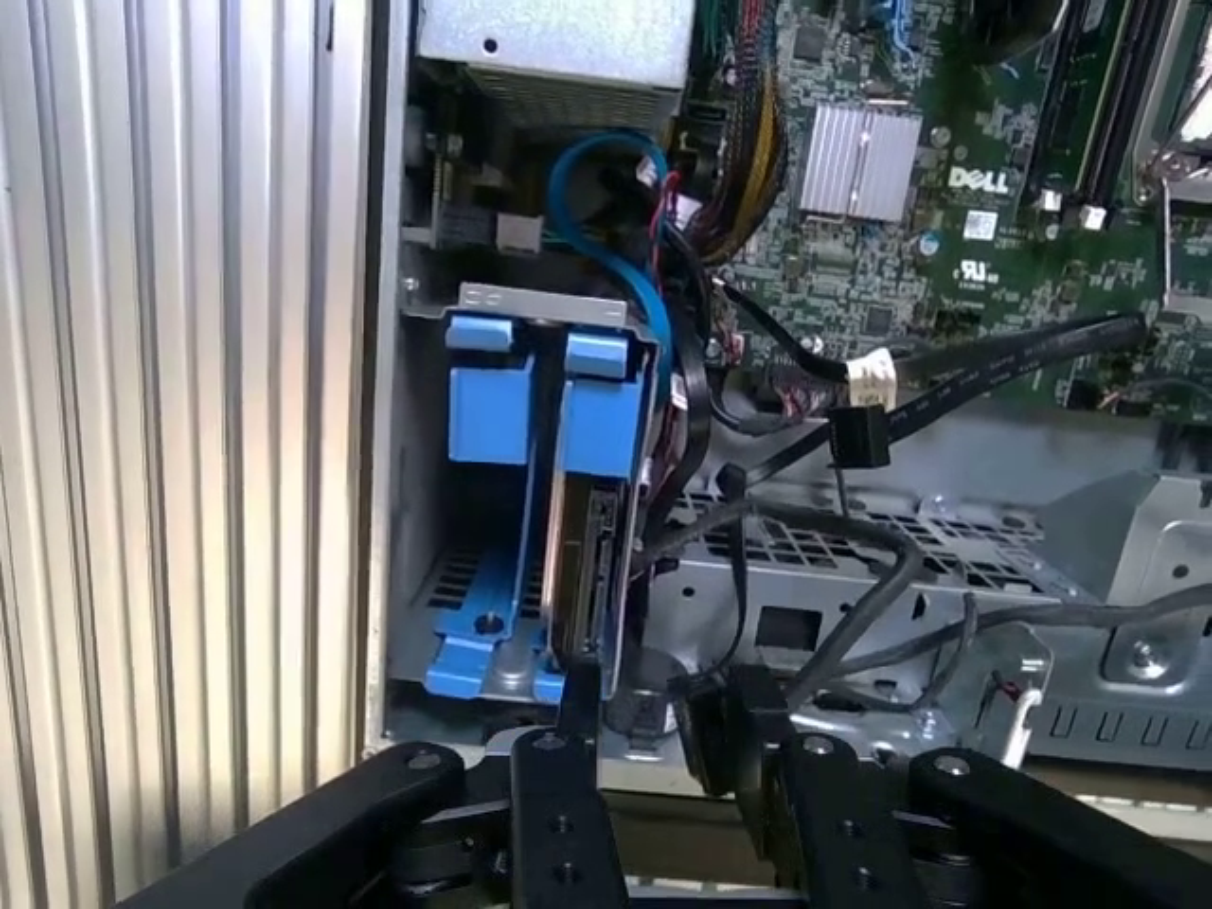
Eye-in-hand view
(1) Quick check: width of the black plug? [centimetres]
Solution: 1.3
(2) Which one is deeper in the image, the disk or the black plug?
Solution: disk
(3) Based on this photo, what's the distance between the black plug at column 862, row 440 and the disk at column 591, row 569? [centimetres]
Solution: 9.3
